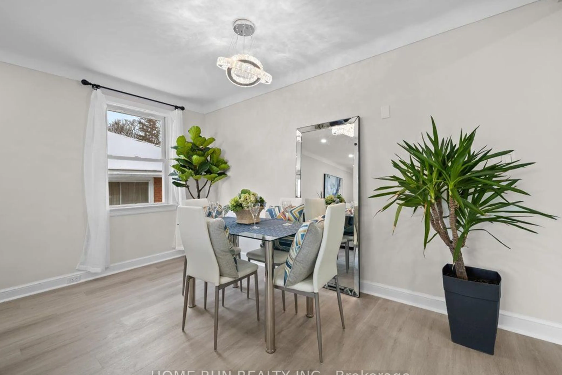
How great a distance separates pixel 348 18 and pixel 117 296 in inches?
145

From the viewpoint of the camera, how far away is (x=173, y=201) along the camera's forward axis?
4.17 metres

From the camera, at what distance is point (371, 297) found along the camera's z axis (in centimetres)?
256

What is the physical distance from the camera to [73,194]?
3106 millimetres

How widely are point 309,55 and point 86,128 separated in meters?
3.01

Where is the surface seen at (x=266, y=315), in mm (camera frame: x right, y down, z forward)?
(-108, 956, 1755)

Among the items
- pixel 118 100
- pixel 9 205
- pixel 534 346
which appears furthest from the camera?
pixel 118 100

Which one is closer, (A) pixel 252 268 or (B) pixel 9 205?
(A) pixel 252 268

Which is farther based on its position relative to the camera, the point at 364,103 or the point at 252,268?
the point at 364,103

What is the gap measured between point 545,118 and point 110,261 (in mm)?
4917

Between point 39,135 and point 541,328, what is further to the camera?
point 39,135

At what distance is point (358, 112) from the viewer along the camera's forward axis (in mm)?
2748

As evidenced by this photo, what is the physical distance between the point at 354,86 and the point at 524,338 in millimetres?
2725

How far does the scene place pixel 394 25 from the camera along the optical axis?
2.36 metres

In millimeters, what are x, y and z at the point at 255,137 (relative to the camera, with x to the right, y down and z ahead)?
(-397, -764, 3755)

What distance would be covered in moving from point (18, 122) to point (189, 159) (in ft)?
6.18

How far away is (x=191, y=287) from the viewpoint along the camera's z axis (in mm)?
2434

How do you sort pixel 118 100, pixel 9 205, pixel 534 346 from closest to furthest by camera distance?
pixel 534 346 → pixel 9 205 → pixel 118 100

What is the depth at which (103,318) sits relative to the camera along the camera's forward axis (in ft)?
7.25

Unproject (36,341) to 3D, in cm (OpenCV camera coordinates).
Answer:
(-195, 123, 187)

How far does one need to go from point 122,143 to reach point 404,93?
3871mm

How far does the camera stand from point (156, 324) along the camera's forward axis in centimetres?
209

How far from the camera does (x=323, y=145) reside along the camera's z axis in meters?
3.01
